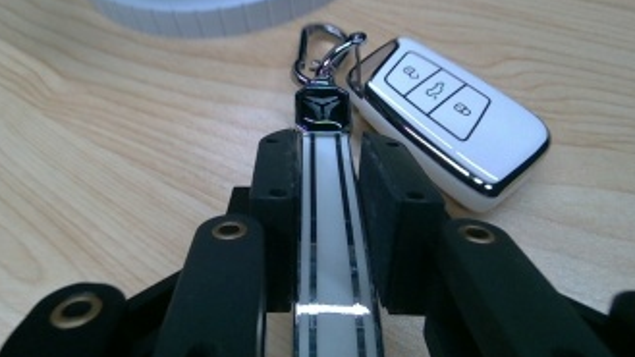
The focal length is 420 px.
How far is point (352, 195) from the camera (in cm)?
9.9
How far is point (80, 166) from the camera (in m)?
0.157
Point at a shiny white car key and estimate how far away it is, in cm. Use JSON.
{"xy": [475, 137], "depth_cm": 13.0}
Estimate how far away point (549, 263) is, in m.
0.124
